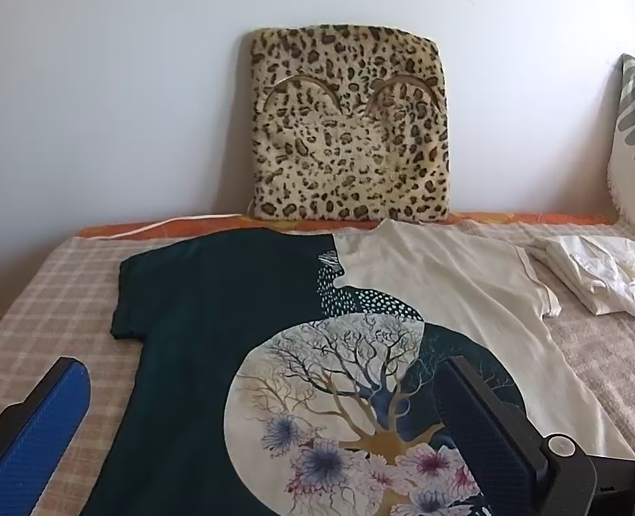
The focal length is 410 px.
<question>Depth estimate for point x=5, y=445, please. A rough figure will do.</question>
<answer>About 58 mm</answer>
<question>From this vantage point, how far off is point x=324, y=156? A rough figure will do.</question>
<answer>About 707 mm</answer>
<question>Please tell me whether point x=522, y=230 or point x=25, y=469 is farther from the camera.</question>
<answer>Point x=522, y=230</answer>
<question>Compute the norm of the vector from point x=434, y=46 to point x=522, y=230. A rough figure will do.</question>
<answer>About 376 mm</answer>
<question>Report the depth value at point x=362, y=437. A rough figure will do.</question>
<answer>About 320 mm</answer>
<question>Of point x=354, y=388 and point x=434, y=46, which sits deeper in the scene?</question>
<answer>Point x=434, y=46</answer>
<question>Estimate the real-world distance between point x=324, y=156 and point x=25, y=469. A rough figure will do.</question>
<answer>About 687 mm</answer>
